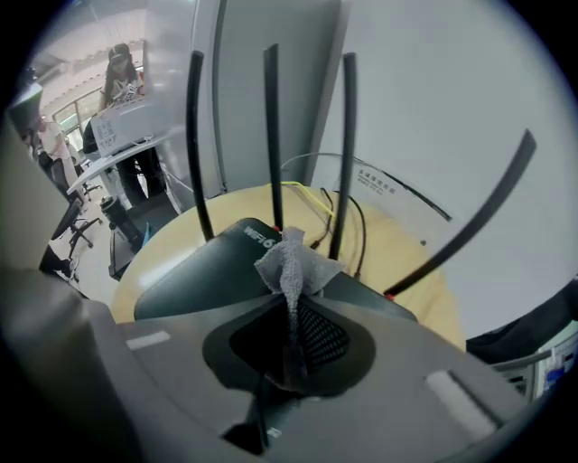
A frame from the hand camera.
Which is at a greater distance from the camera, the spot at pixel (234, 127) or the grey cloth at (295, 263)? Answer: the spot at pixel (234, 127)
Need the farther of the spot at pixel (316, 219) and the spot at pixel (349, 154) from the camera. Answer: the spot at pixel (316, 219)
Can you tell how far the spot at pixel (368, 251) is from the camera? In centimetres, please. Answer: 21.5 centimetres
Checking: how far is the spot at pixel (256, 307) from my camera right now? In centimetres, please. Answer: 7.9 centimetres
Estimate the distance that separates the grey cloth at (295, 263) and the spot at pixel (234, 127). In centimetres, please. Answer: 32.3 centimetres
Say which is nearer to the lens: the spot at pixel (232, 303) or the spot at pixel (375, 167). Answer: the spot at pixel (232, 303)
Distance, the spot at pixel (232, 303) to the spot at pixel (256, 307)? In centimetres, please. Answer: 3.7 centimetres
